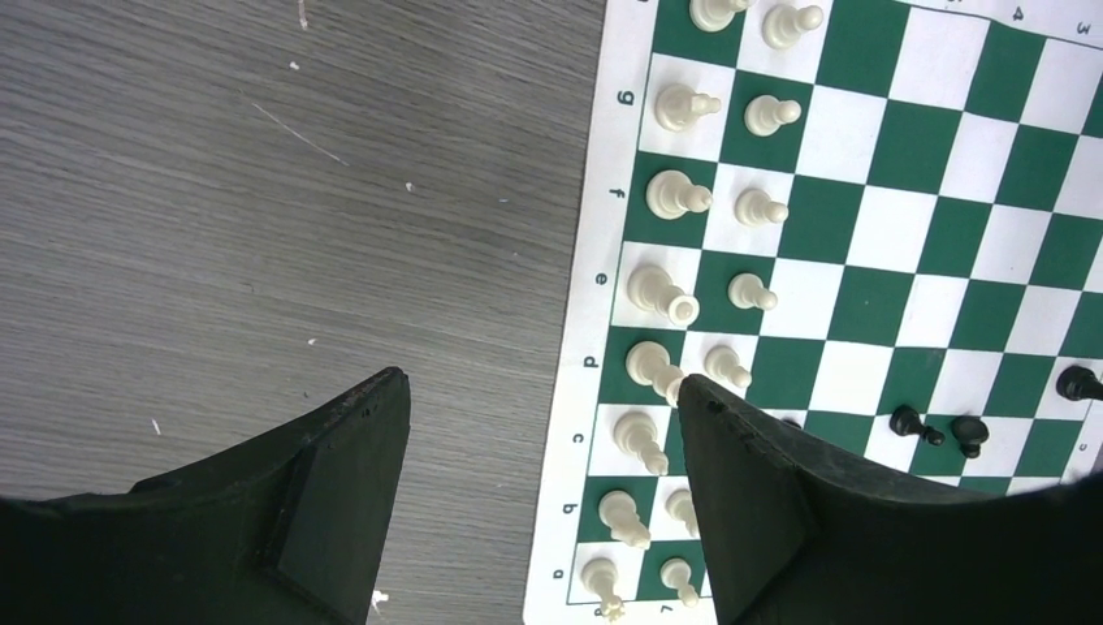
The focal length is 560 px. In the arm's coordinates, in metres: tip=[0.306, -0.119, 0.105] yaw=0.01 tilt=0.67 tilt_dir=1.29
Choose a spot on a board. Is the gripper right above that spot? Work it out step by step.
Board: at (929, 263)
Where the gripper would land: (496, 309)
Error right in the picture ~ 0.210 m
Error up in the picture ~ 0.014 m
Picture right, in the arm's axes = (cos(yaw), sin(yaw)) = (cos(0.01), sin(0.01)) = (1.000, 0.010)
Picture up, in the arm's axes = (-sin(yaw), cos(yaw)) = (-0.010, 1.000)
Move = error right * picture right + error up * picture up = 0.210 * (1.000, 0.010) + 0.014 * (-0.010, 1.000) = (0.210, 0.016) m
Goal = tip + move = (0.306, -0.119) + (0.210, 0.016) = (0.516, -0.103) m
Length of the move = sqrt(0.210**2 + 0.016**2) = 0.211 m
Lined up (within 0.02 m)? 0.211 >= 0.02, so no
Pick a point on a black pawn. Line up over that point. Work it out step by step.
Black pawn: at (905, 423)
Where the gripper would land: (496, 309)
Error right in the picture ~ 0.209 m
Error up in the picture ~ -0.069 m
Picture right, in the arm's axes = (cos(yaw), sin(yaw)) = (cos(0.01), sin(0.01)) = (1.000, 0.010)
Picture up, in the arm's axes = (-sin(yaw), cos(yaw)) = (-0.010, 1.000)
Move = error right * picture right + error up * picture up = 0.209 * (1.000, 0.010) + (-0.069) * (-0.010, 1.000) = (0.210, -0.067) m
Goal = tip + move = (0.306, -0.119) + (0.210, -0.067) = (0.516, -0.186) m
Length of the move = sqrt(0.210**2 + (-0.067)**2) = 0.220 m
Lined up before the move (within 0.02 m)? 0.220 >= 0.02, so no
